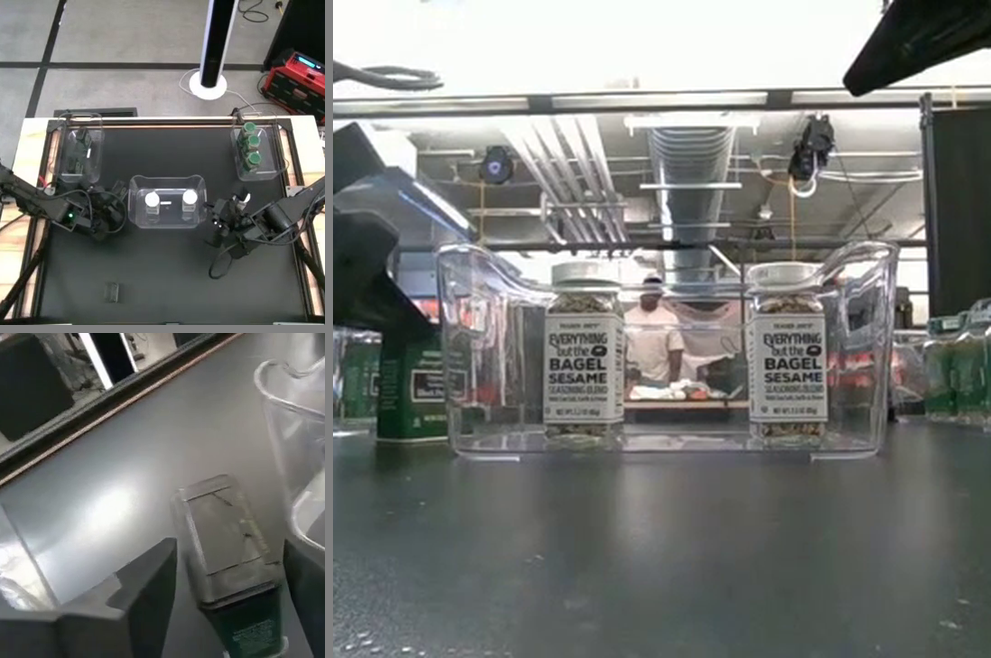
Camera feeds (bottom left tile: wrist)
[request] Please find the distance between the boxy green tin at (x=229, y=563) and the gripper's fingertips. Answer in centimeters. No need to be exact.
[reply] Around 1 centimeter to the boxy green tin at (x=229, y=563).
